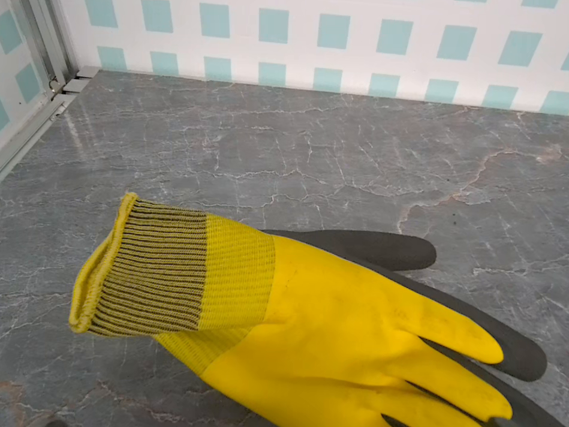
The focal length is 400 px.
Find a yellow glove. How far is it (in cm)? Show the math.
Location: (294, 328)
Edge pixels: (260, 414), (338, 258)
Span in the image = √((338 - 260)² + (414 - 258)²) = 174 px
Actual span ≈ 7.6 cm
Distance from the camera = focal length × actual span / span in the image = 400 × 7.6 / 174 = 17.5 cm
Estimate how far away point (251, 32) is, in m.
0.400
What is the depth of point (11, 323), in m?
0.215
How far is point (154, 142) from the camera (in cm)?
33.0
